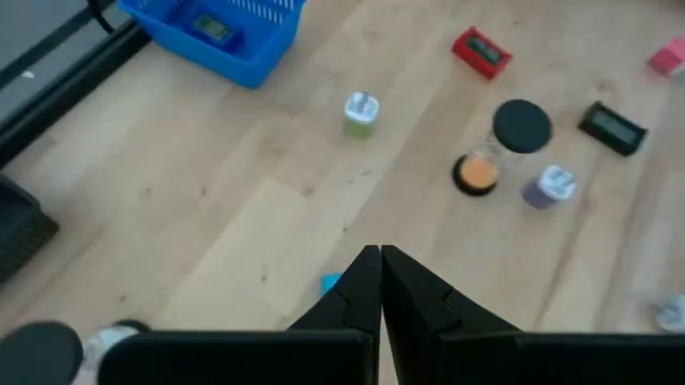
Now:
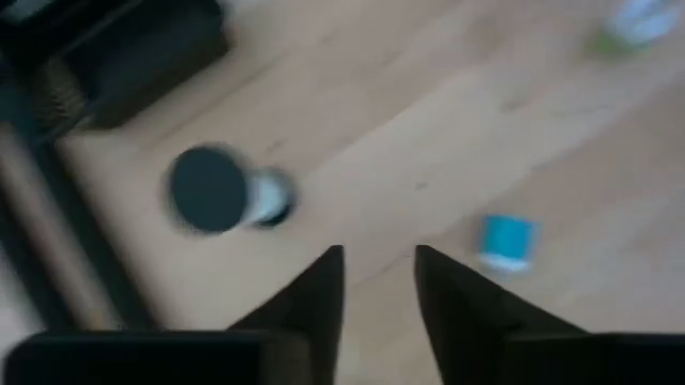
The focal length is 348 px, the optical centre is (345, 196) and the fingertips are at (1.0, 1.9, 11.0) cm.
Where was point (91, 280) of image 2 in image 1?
out of view
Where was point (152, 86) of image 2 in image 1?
out of view
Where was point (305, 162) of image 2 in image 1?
[156, 302]
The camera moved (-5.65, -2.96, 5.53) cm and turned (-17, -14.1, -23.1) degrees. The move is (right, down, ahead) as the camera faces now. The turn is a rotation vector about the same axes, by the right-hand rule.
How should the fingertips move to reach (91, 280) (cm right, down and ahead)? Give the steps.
Match in image 1: out of view, so can't triangulate
Estimated depth ≈ 26.3 cm
Right of the camera ≈ -19.4 cm
Down from the camera ≈ 6.5 cm
From the fingertips = (right, down, depth) − fingertips = (-19.4, 6.5, 26.3) − (1.0, 1.9, 11.0) = (-20.4, 4.6, 15.3) cm
Between the fingers? no
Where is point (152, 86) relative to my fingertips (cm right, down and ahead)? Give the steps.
Match in image 1: out of view, so can't triangulate
Estimated depth ≈ 24.9 cm
Right of the camera ≈ -13.9 cm
Down from the camera ≈ -8.0 cm
From the fingertips = (right, down, depth) − fingertips = (-13.9, -8.0, 24.9) − (1.0, 1.9, 11.0) = (-14.9, -9.9, 13.9) cm
Between the fingers? no
